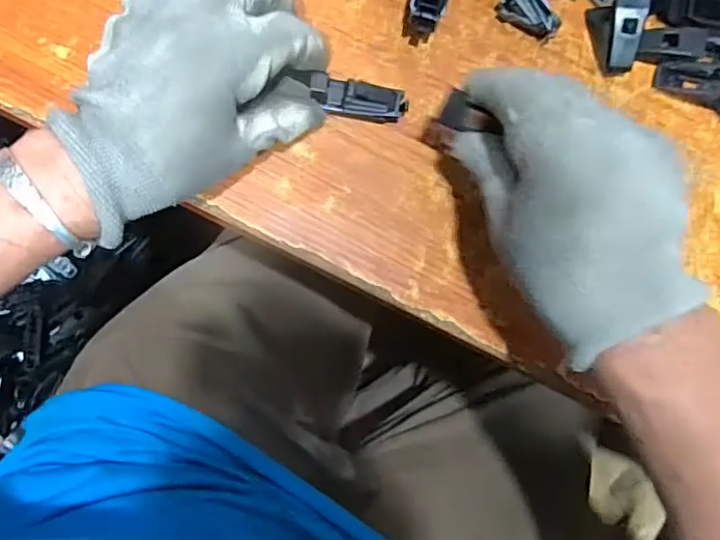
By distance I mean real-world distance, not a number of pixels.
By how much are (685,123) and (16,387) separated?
68.2cm

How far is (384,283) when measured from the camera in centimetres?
32.6

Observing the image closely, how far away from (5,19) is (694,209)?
0.406 m

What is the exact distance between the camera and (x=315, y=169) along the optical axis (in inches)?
12.79

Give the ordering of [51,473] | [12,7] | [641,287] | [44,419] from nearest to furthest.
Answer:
[641,287], [12,7], [51,473], [44,419]

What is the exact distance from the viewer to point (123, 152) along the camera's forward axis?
0.812 feet

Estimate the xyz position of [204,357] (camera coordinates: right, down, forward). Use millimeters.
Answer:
(-106, 58, 388)

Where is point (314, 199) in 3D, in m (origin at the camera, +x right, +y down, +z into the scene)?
(-0.027, -0.040, 0.324)

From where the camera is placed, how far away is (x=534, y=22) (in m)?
0.343

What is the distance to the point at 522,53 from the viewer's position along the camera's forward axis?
35.4 cm

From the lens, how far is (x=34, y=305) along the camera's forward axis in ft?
2.150

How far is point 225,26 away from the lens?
254 millimetres

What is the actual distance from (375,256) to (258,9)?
141 mm

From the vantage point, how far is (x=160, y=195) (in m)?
0.262

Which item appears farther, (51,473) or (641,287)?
(51,473)

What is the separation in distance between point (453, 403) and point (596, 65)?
28.7 centimetres

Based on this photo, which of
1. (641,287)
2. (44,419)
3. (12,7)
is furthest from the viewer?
(44,419)

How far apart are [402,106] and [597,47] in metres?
0.126

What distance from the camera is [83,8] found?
0.307 metres

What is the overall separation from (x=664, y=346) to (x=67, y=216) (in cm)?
25.4

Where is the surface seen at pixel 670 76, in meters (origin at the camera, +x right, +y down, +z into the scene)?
(0.179, -0.115, 0.365)

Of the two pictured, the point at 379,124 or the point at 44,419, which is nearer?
the point at 379,124
